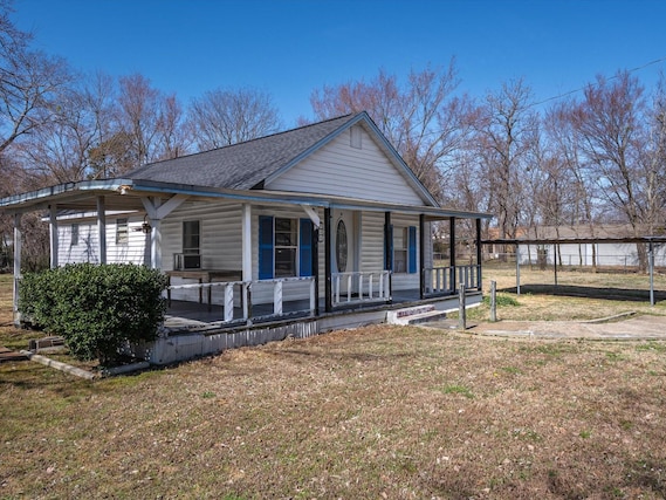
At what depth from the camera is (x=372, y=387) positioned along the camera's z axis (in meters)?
6.28

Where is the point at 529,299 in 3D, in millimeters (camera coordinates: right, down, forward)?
(7102, 1774, 17766)

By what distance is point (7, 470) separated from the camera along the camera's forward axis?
397cm

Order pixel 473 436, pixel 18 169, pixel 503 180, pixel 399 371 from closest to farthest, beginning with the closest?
pixel 473 436
pixel 399 371
pixel 18 169
pixel 503 180

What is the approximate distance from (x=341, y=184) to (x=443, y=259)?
3248 centimetres

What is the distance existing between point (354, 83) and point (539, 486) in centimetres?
3702

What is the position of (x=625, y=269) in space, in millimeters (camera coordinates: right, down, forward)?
(19365, 1314, 32620)

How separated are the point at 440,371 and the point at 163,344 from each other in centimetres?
415

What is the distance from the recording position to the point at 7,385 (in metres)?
6.31

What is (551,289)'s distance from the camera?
20963 millimetres

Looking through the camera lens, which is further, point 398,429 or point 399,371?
point 399,371

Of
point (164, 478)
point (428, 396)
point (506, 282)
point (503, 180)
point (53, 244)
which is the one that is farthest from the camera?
point (503, 180)

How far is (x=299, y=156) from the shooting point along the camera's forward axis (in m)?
11.7

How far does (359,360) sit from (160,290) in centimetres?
323

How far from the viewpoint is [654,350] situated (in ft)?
28.1

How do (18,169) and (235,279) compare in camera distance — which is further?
(18,169)

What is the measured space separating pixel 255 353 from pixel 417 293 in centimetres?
761

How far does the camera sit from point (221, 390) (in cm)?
611

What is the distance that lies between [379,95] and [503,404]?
112 feet

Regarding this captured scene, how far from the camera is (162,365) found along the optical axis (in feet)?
24.0

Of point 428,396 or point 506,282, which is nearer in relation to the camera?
point 428,396

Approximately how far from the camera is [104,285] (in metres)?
6.37

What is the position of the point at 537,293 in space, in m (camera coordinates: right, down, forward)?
(8.25, 1.74, 19.83)
